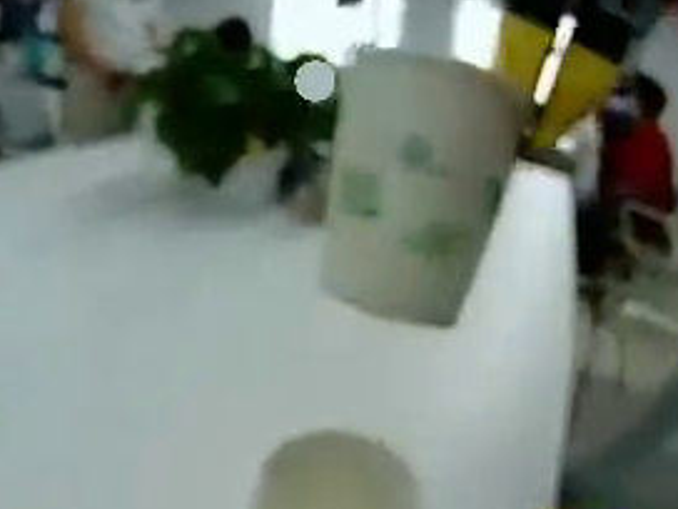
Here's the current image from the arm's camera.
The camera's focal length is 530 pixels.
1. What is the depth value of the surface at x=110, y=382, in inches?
16.1 in
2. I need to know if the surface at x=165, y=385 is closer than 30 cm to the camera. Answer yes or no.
no
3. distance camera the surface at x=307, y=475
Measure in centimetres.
22.5 cm
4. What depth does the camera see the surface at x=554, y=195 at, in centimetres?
146.8 cm
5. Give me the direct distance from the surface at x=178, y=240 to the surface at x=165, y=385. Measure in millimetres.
341 mm
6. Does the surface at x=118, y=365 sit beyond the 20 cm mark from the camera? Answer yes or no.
yes
